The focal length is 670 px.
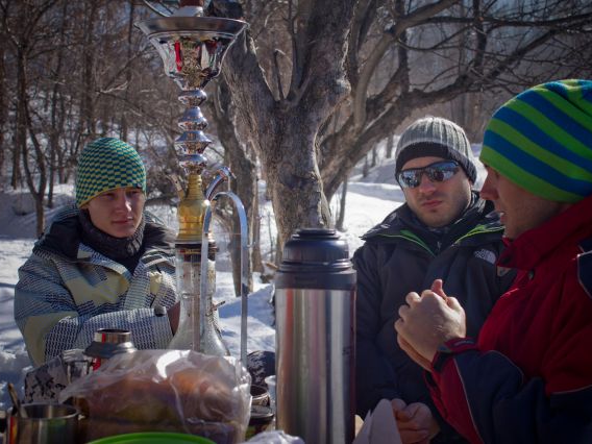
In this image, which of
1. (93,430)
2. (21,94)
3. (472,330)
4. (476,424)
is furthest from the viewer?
(21,94)

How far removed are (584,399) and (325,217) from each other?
4.19 m

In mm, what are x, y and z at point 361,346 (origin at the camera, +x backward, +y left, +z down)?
(-2352, -229, 438)

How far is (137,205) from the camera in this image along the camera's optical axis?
2737 mm

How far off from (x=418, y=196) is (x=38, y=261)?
1.47 m

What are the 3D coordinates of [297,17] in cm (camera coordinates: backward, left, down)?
(-642, -2, -197)

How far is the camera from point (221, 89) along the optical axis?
8.33m

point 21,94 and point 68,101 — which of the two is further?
point 68,101

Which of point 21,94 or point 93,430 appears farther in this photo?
point 21,94

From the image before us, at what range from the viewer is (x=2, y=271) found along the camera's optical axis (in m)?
10.8

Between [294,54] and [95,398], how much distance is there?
15.1 ft

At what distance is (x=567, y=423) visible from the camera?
4.04 feet

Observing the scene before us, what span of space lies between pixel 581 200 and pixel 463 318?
37 cm

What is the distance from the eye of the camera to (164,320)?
2091 mm

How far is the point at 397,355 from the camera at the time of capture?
2457 mm

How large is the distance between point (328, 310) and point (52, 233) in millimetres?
1695

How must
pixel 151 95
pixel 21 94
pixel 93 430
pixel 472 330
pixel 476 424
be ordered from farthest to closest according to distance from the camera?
1. pixel 151 95
2. pixel 21 94
3. pixel 472 330
4. pixel 476 424
5. pixel 93 430

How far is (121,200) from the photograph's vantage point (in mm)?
2668

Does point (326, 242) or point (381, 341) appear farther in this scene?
point (381, 341)

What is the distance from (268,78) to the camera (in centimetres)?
1107

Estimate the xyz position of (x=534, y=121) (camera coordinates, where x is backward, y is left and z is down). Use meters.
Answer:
(-1.50, -0.54, -0.23)

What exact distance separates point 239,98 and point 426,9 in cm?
229

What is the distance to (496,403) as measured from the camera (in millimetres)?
1309
